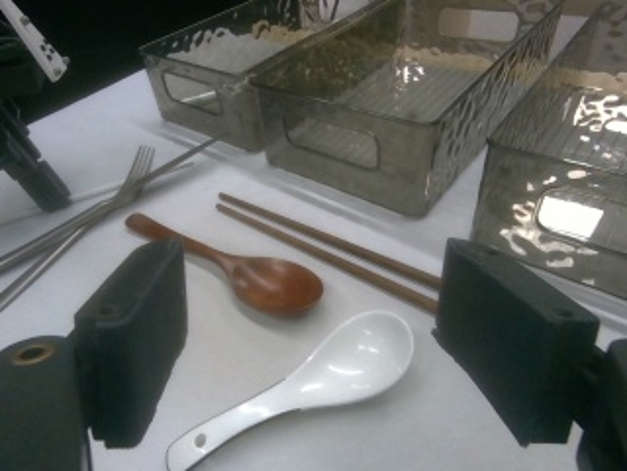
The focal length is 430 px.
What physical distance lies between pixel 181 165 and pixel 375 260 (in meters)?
0.21

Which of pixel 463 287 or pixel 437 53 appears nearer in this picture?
pixel 463 287

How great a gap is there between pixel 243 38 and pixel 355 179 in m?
0.29

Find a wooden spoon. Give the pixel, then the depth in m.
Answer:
(251,275), 0.262 m

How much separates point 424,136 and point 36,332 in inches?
10.92

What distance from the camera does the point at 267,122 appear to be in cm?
34.5

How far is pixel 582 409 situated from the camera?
0.08 metres

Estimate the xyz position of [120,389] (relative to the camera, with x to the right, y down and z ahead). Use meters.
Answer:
(-0.030, 0.024, 0.064)

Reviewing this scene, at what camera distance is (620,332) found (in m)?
0.24

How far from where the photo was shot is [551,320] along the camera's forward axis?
0.07 metres

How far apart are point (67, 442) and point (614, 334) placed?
26.7 centimetres

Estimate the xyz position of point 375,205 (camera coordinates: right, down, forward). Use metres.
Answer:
(0.046, -0.023, 0.327)

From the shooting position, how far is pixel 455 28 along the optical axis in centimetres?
46.6

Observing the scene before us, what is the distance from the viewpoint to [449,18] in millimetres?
464

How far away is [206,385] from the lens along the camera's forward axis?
229 mm

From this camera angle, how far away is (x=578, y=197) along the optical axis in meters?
0.23

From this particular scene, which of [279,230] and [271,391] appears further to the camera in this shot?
[279,230]

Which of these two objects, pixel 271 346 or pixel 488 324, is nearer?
pixel 488 324

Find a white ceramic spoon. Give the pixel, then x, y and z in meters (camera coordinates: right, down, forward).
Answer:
(320, 379), at (0.003, 0.073, 0.216)
